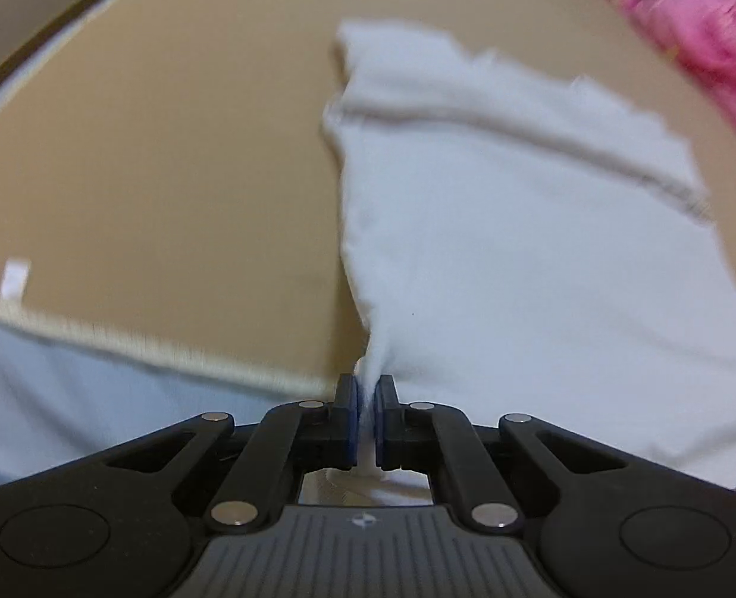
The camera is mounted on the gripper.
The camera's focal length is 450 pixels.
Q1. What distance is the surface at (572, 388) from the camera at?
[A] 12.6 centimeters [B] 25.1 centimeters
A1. [B]

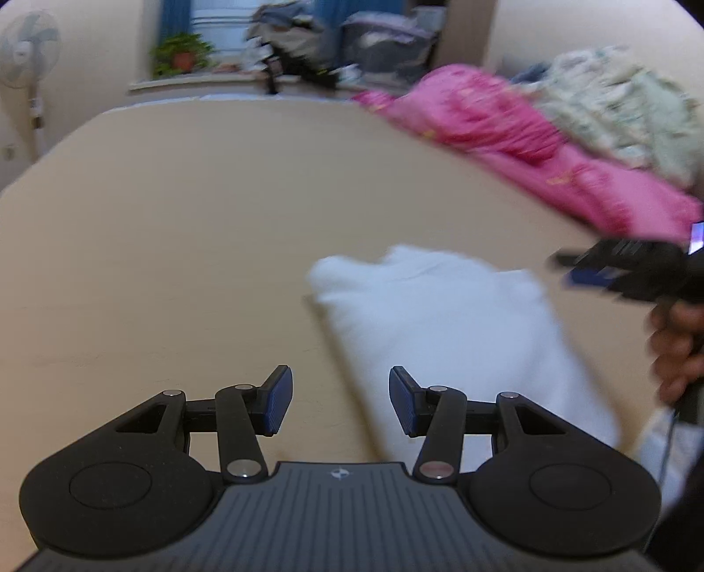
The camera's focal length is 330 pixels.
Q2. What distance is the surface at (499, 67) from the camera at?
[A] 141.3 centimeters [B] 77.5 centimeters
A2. [A]

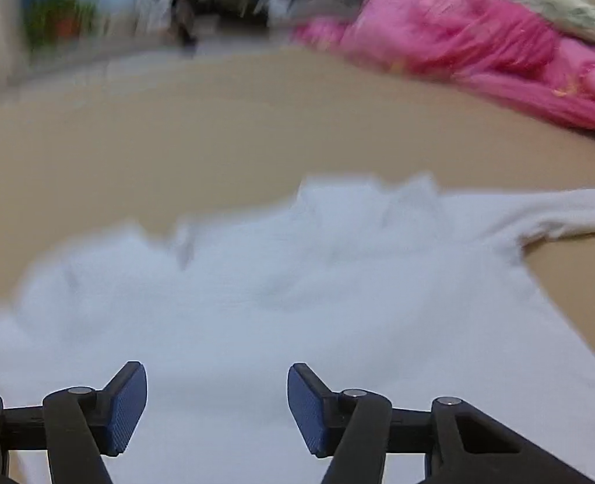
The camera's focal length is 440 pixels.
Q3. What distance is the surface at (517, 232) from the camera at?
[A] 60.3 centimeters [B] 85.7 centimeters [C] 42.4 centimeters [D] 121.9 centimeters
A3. [C]

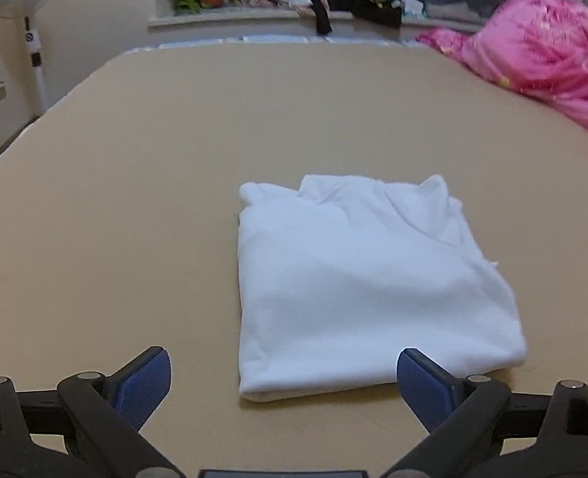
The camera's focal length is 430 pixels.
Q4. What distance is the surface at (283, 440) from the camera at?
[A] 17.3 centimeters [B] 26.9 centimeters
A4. [B]

